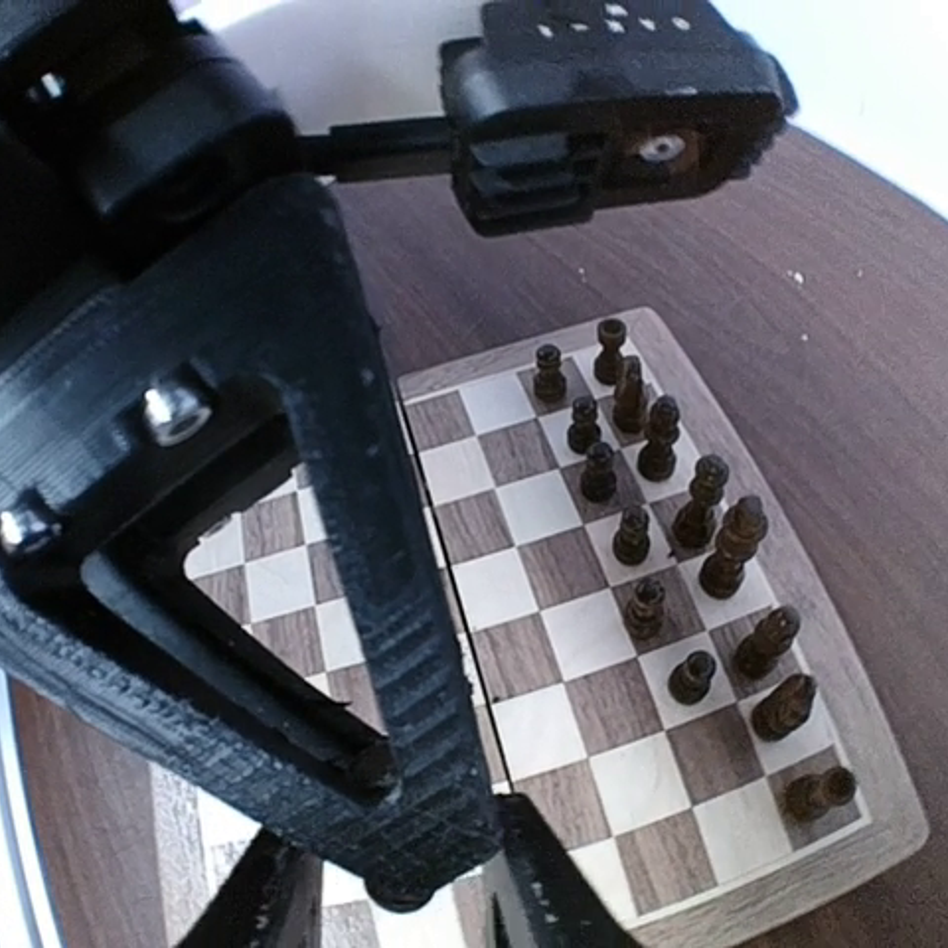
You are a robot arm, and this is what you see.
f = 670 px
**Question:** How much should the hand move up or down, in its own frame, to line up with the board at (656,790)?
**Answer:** 9.8 cm down

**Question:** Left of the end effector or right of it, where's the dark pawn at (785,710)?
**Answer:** right

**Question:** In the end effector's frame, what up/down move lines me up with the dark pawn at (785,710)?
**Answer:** 5.7 cm down

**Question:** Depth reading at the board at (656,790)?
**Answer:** approximately 20.4 cm

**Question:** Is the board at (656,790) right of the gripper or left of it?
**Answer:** right

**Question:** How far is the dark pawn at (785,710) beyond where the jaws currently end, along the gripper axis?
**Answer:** approximately 7.3 cm

